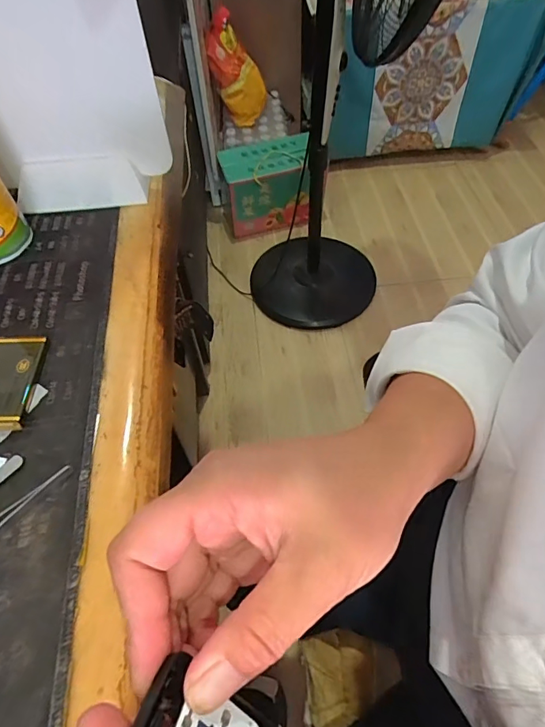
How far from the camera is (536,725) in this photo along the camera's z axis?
0.208m

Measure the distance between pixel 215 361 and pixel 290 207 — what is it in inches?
22.93

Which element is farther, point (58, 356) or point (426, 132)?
point (426, 132)

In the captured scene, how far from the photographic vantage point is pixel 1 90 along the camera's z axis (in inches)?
15.86

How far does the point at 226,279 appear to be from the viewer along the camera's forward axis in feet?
4.603

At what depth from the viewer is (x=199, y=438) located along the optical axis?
45.90 inches

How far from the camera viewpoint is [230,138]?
1.454 meters

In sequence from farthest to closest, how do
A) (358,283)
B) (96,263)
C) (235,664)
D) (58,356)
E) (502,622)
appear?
(358,283) → (96,263) → (58,356) → (502,622) → (235,664)

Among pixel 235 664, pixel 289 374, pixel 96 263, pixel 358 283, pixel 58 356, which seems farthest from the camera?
pixel 358 283

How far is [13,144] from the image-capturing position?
43.8 cm

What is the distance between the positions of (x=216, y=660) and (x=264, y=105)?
1.619 metres

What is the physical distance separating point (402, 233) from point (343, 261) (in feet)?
0.861

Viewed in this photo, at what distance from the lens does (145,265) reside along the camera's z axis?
0.427 m

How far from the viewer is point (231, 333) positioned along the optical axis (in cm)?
130.8

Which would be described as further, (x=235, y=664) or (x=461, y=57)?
(x=461, y=57)

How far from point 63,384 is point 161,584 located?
229 millimetres

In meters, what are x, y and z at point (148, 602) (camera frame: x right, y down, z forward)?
(-0.043, 0.082, 0.162)

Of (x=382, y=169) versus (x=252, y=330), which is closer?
(x=252, y=330)

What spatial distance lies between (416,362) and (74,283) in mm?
305

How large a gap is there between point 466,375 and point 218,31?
1467mm

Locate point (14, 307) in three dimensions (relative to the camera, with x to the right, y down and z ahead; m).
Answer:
(-0.224, -0.049, 0.392)

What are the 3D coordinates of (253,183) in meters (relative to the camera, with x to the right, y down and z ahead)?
(-0.055, -0.531, 1.332)

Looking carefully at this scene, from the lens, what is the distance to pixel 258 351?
129.2 cm
